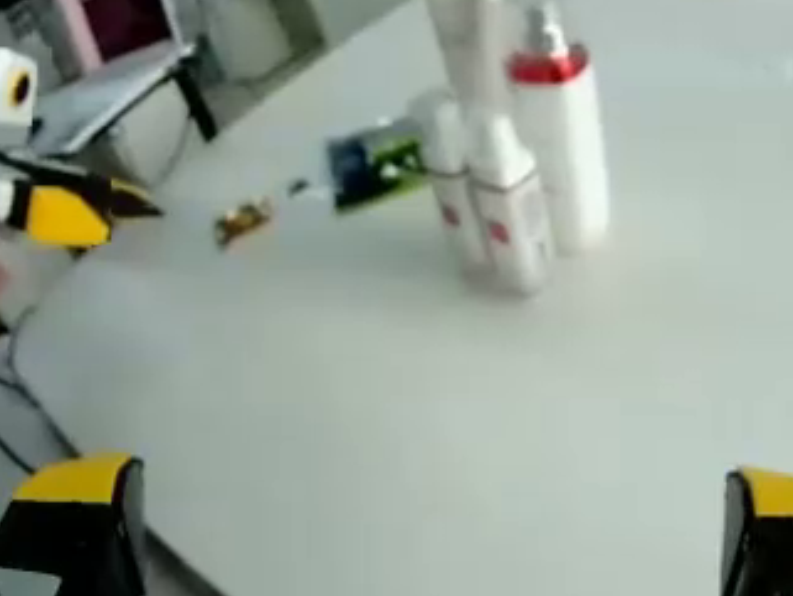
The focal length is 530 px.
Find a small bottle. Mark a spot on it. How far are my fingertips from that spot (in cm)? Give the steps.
Where the fingertips would meet: pixel (461, 445), depth ≈ 12.8 cm
Small bottle: pixel (505, 186), depth ≈ 25.8 cm
Ahead = object depth - fingertip depth = 25.8 - 12.8 = 13.0 cm
Right of the fingertips ≈ 3.2 cm
Down from the fingertips ≈ -7.7 cm
Total distance = √(ahead² + right² + down²) = √(13.0² + 3.2² + (-7.7)²) = 15.4 cm
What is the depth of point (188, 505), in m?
0.249
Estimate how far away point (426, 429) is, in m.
0.256
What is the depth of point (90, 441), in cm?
30.8
